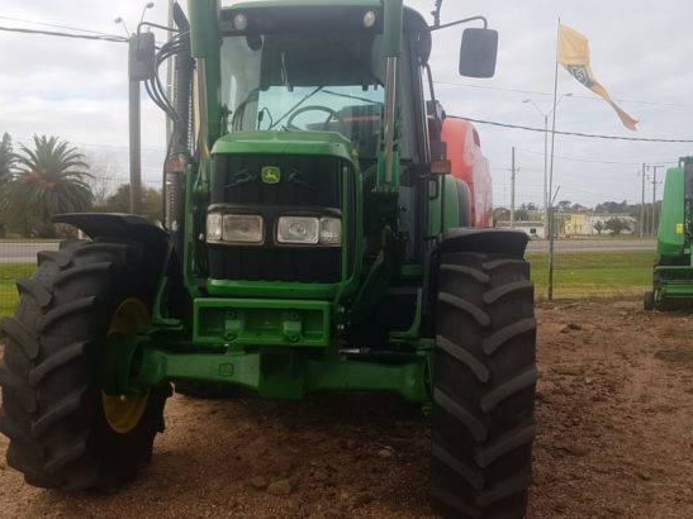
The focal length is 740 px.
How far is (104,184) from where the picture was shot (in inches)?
813

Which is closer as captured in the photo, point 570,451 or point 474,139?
point 570,451

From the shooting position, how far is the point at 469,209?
840 centimetres

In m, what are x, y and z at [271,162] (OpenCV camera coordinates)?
(-0.35, -0.46, 3.47)

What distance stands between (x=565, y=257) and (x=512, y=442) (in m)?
28.1

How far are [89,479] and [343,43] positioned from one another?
2.80 meters

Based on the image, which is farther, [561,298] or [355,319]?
[561,298]

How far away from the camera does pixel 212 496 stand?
374 cm

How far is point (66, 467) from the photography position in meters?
3.48

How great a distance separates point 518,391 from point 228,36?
8.97 ft

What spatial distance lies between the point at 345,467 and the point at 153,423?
1.12m

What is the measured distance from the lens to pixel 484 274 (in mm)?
3582

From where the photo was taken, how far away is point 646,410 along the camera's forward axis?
5.89 meters

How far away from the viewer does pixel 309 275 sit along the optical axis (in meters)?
3.53

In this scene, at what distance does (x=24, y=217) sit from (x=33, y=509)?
39956 millimetres

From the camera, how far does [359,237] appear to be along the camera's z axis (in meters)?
3.78

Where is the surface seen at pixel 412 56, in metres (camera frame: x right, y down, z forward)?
(0.41, -1.28, 4.67)

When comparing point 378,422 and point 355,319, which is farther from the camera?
point 378,422

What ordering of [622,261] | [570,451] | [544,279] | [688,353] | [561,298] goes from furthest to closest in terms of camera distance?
[622,261]
[544,279]
[561,298]
[688,353]
[570,451]

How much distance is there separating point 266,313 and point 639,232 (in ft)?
274

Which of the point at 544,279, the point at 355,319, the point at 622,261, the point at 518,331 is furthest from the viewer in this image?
the point at 622,261

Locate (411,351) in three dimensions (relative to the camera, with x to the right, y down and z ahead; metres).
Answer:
(0.34, 0.49, 3.93)

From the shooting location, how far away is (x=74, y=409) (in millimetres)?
3399
